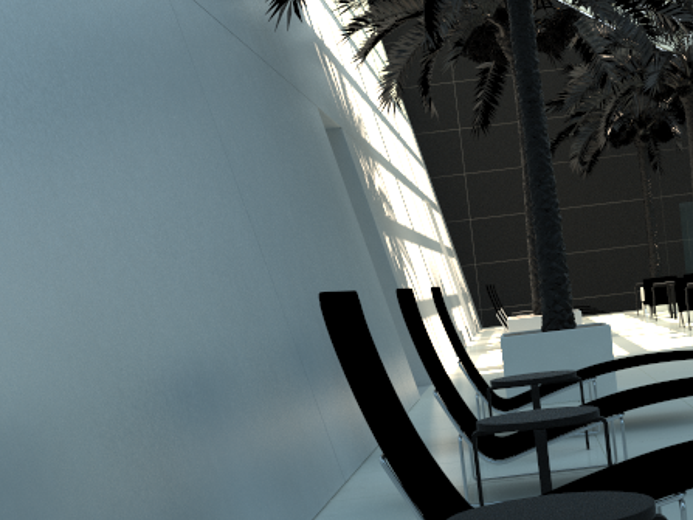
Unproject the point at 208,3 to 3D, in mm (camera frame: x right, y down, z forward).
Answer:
(-944, -1771, 9995)

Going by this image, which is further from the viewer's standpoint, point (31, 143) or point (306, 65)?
point (306, 65)

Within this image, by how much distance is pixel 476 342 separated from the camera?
27.9m

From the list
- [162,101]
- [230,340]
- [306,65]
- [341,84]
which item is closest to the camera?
[230,340]

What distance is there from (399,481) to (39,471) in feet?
3.53

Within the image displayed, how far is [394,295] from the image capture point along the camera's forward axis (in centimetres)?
1661

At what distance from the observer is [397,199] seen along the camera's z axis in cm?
2198

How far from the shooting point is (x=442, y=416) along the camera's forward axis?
39.7 ft

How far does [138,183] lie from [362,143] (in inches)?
506

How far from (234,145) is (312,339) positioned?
1347mm

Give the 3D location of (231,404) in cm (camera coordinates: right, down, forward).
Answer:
(-53, 67, 630)

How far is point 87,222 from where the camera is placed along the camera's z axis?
520cm

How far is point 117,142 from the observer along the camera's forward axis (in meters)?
6.07

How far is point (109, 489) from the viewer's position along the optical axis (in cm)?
433

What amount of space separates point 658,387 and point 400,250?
11.8 m

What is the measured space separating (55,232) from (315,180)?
763 cm

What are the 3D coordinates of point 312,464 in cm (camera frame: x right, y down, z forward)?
(-19, 115, 758)

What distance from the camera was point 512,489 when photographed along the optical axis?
7.23m

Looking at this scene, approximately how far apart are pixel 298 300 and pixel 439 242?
70.0ft

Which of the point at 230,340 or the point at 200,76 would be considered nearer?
the point at 230,340

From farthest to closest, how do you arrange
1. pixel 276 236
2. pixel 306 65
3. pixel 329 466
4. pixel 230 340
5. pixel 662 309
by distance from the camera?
pixel 662 309, pixel 306 65, pixel 276 236, pixel 329 466, pixel 230 340

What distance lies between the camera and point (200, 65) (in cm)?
878

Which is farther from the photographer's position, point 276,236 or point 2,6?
point 276,236
